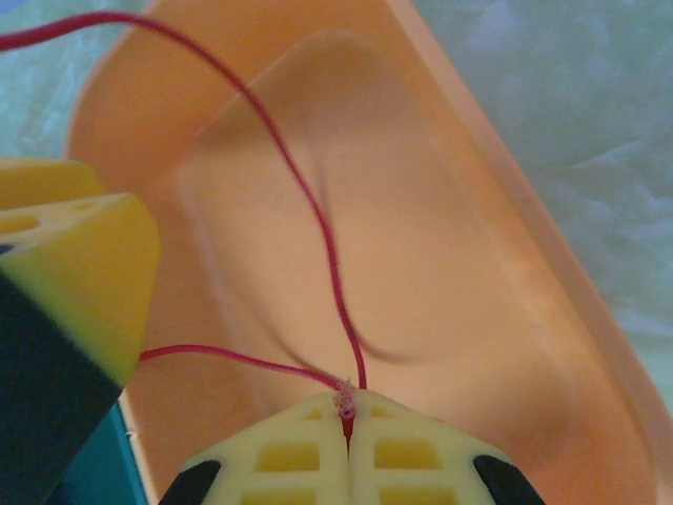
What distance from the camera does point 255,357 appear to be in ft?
0.678

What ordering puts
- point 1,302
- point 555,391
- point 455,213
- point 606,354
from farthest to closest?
point 455,213, point 555,391, point 606,354, point 1,302

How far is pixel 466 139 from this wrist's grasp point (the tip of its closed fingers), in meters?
0.078

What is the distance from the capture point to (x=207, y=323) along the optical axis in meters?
0.207

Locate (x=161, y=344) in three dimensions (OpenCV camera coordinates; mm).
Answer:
(-79, 40, 181)

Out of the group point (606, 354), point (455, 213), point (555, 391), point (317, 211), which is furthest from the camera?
point (317, 211)

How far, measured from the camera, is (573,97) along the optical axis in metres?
0.155

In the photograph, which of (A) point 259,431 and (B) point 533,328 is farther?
(B) point 533,328

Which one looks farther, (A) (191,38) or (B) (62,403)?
(A) (191,38)

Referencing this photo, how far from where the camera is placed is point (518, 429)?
152 mm

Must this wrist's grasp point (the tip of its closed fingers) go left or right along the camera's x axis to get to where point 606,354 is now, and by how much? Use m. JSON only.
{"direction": "right", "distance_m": 0.058}

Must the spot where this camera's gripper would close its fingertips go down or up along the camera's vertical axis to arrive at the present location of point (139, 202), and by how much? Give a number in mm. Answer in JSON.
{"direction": "up", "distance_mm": 48}

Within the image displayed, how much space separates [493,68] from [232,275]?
156 millimetres

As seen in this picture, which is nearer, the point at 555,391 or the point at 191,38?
the point at 555,391

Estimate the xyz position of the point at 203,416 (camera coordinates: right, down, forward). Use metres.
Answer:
(-0.060, 0.071, 0.179)

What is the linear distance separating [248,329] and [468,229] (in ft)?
0.389

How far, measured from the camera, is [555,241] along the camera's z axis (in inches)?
3.77

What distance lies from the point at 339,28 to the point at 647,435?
0.184 m

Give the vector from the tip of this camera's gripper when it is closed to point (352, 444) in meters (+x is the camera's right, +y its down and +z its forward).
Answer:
(0.000, -0.004, -0.025)

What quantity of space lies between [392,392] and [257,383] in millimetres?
70

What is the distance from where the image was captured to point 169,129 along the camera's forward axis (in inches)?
8.42

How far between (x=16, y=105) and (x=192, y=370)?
0.997ft

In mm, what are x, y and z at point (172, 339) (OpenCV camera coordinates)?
(-76, 39, 187)

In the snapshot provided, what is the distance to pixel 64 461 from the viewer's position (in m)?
0.077

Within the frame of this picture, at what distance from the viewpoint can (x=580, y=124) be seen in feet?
0.502

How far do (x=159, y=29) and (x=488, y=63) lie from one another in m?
0.139

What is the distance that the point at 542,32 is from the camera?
6.33 inches
